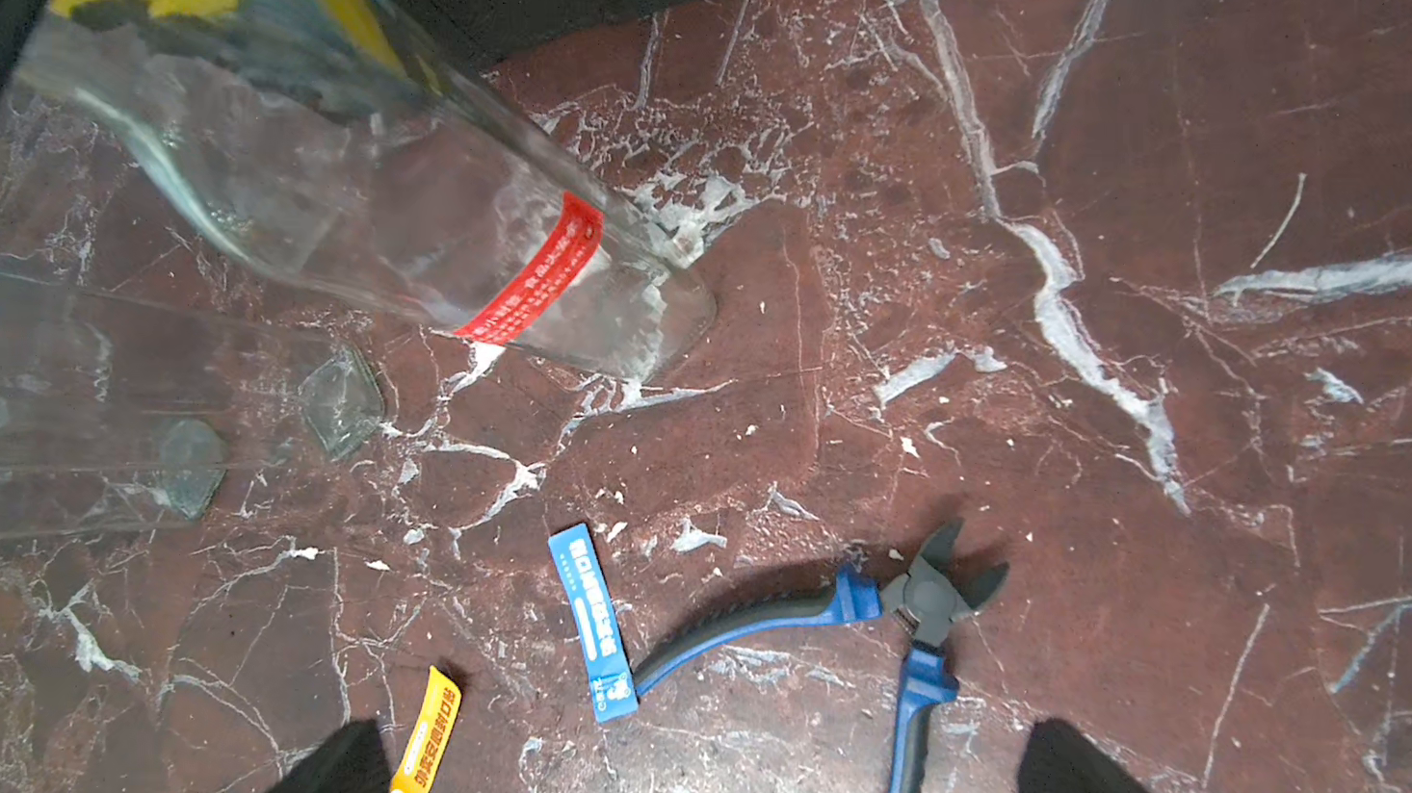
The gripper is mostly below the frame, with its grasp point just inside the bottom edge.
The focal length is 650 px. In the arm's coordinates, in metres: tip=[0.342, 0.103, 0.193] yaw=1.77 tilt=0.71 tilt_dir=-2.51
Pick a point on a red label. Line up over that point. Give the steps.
Red label: pixel (537, 286)
Going straight down, the gripper lands at: (842, 604)
Gap right in the picture ≈ -0.065 m
Gap up in the picture ≈ 0.088 m
Picture right, in the arm's axes = (cos(yaw), sin(yaw)) = (cos(1.77), sin(1.77)) = (-0.198, 0.980)
Picture up, in the arm's axes = (-sin(yaw), cos(yaw)) = (-0.980, -0.198)
Move = gap right * picture right + gap up * picture up = -0.065 * (-0.198, 0.980) + 0.088 * (-0.980, -0.198) = (-0.073, -0.081) m
Target = tip + move = (0.342, 0.103) + (-0.073, -0.081) = (0.269, 0.022) m
Distance to move = sqrt((-0.073)^2 + (-0.081)^2) = 0.109 m
Already lined up (within 0.02 m)? 0.109 >= 0.02, so no
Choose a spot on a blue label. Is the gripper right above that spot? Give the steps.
Blue label: pixel (570, 547)
Going straight down, the gripper lands at: (842, 604)
Gap right in the picture ≈ -0.129 m
Gap up in the picture ≈ 0.015 m
Picture right, in the arm's axes = (cos(yaw), sin(yaw)) = (cos(1.77), sin(1.77)) = (-0.198, 0.980)
Picture up, in the arm's axes = (-sin(yaw), cos(yaw)) = (-0.980, -0.198)
Move = gap right * picture right + gap up * picture up = -0.129 * (-0.198, 0.980) + 0.015 * (-0.980, -0.198) = (0.011, -0.129) m
Target = tip + move = (0.342, 0.103) + (0.011, -0.129) = (0.353, -0.026) m
Distance to move = sqrt(0.011^2 + (-0.129)^2) = 0.129 m
Lined up (within 0.02 m)? 0.129 >= 0.02, so no
